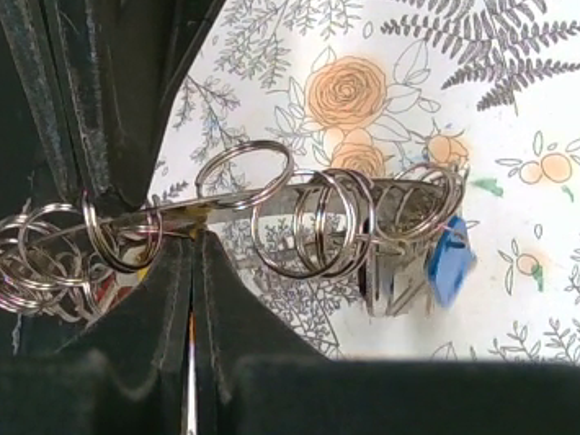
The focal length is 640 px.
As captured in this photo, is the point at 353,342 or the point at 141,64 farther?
the point at 353,342

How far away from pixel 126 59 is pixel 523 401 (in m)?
0.099

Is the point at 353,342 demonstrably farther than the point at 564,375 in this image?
Yes

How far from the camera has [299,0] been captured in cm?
34.1

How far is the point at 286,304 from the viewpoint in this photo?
0.296m

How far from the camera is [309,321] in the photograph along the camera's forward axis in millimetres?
291

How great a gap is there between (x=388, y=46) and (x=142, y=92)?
0.219 meters

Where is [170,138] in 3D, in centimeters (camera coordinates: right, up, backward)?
(-6.4, 4.3, -34.0)

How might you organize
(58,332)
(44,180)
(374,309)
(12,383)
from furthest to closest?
(44,180) > (58,332) > (374,309) > (12,383)

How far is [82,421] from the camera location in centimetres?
3.4

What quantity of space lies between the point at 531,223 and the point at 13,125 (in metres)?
0.290

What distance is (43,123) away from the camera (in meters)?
0.112

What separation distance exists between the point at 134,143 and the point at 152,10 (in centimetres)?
3.0

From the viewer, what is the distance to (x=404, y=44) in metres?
0.317

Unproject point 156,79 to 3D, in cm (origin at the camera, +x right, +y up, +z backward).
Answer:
(-2.8, 2.8, -12.9)

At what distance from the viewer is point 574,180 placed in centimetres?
27.9

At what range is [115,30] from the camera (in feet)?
0.365

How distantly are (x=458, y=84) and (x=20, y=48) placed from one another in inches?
9.21

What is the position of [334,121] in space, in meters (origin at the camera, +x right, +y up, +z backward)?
(0.021, 0.047, -0.316)

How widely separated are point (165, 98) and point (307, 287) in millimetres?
176

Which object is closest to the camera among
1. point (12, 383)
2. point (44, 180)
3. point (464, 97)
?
point (12, 383)

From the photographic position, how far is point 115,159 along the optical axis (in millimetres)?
114

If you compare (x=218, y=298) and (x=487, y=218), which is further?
(x=487, y=218)
